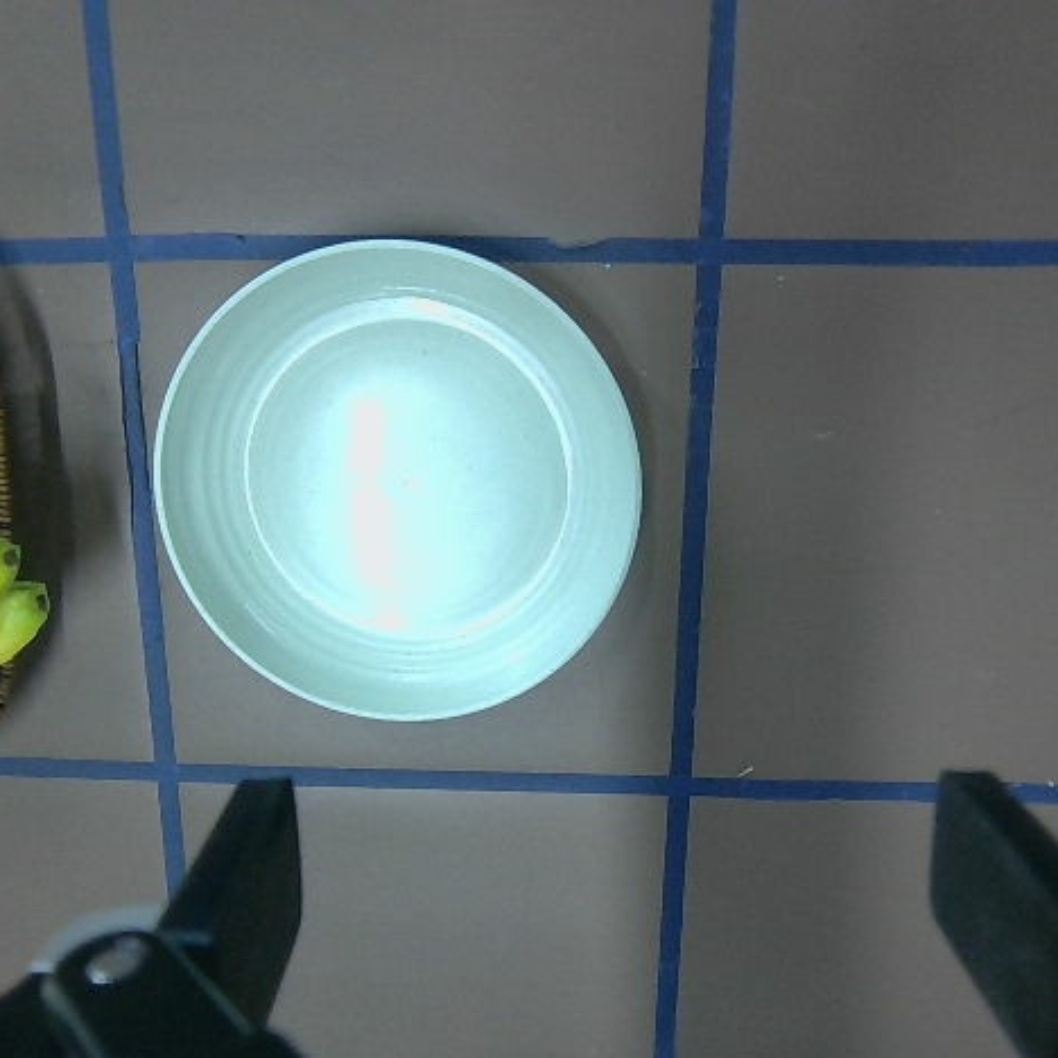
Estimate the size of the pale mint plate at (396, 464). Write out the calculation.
True size ≈ 19.6 cm
Opposite edges: (154, 479), (640, 479)
Apparent size = 640 - 154 = 486 px
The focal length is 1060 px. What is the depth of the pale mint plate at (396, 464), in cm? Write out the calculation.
Distance from the camera = focal length · true size / apparent size = 1060 · 19.6 / 486 = 42.7 cm
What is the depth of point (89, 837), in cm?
50.3
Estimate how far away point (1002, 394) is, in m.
0.428
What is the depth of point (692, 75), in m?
0.401
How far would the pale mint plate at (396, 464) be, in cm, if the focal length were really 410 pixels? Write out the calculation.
Distance from the camera = focal length · true size / apparent size = 410 · 19.6 / 486 = 16.5 cm
